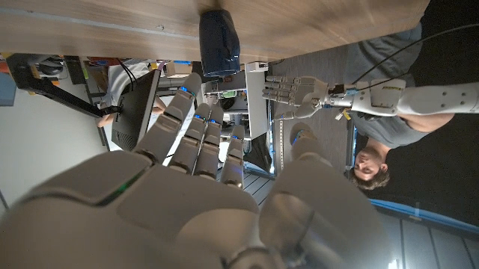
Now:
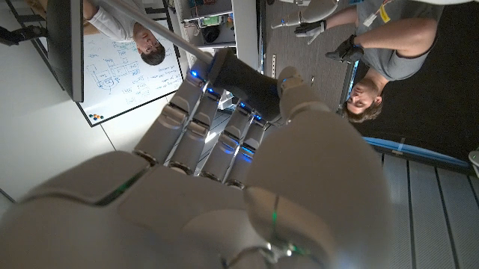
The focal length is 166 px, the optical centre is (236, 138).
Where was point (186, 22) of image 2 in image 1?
[208, 94]
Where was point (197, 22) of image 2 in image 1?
[217, 94]
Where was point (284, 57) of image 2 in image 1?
[290, 123]
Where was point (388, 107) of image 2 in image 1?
[394, 170]
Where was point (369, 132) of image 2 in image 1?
[380, 195]
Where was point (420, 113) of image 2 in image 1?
[427, 178]
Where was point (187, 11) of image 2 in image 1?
[209, 87]
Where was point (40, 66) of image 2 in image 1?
[91, 125]
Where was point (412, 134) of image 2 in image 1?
[426, 198]
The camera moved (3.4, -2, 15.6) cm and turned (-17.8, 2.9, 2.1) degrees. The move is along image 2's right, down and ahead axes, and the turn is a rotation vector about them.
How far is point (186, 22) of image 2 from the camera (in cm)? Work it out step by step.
Match in image 1: (208, 94)
Lens distortion: small, but non-square pixels can throw off triangulation
Estimated depth ≈ 210.2 cm
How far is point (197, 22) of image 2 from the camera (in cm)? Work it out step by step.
Match in image 1: (217, 94)
Lens distortion: small, but non-square pixels can throw off triangulation
Estimated depth ≈ 208.5 cm
